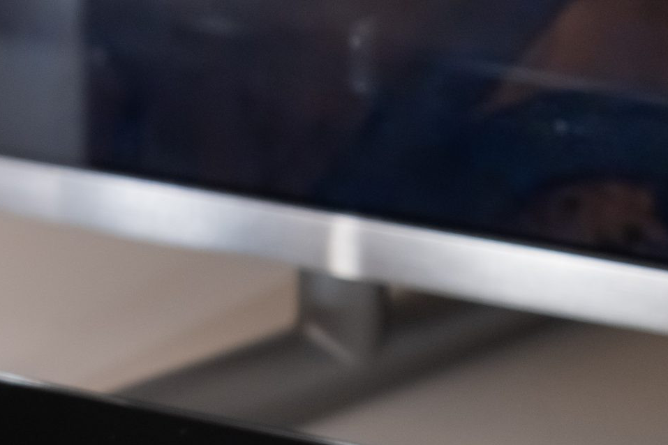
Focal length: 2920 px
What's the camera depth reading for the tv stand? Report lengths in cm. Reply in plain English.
Roughly 89 centimeters from the viewpoint.
